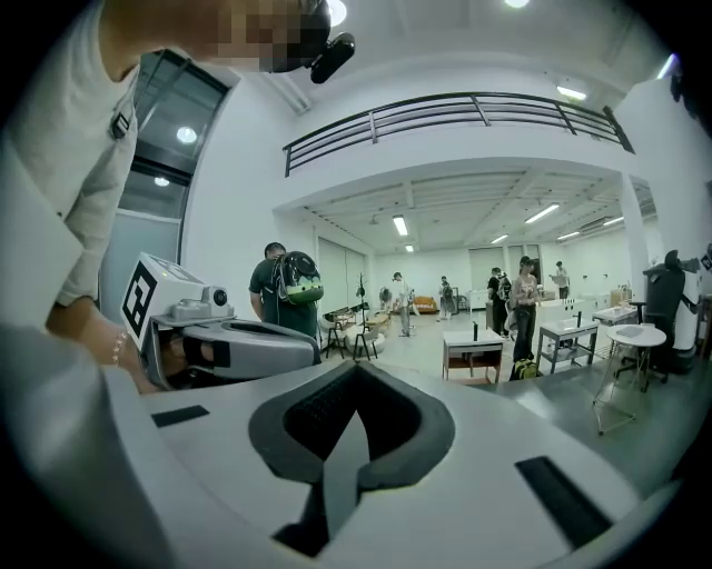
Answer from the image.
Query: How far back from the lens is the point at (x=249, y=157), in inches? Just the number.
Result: 78.6
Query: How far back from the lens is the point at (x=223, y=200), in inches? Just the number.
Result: 67.8
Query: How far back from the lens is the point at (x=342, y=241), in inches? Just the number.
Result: 188.7
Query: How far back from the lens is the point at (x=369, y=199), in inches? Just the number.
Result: 114.2
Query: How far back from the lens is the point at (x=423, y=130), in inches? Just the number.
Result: 68.6
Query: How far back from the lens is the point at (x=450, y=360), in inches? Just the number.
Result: 70.9
